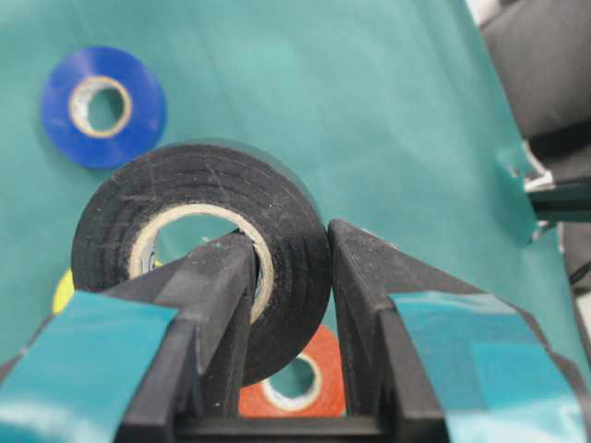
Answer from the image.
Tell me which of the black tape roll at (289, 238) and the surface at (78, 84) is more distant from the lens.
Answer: The surface at (78, 84).
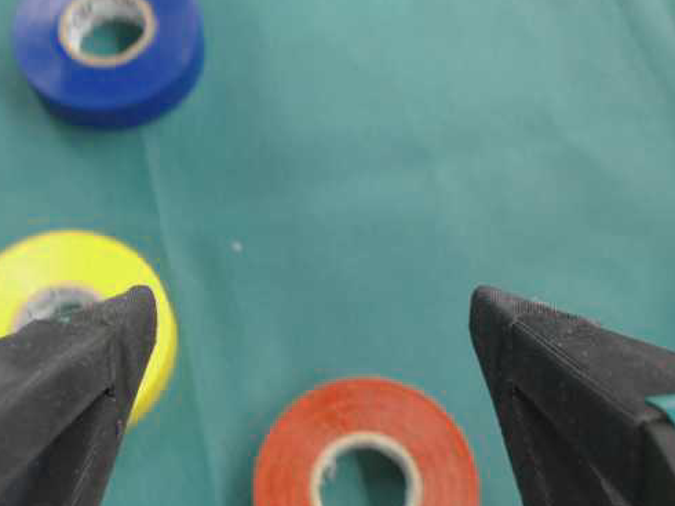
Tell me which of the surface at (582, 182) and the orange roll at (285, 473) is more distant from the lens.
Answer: The surface at (582, 182).
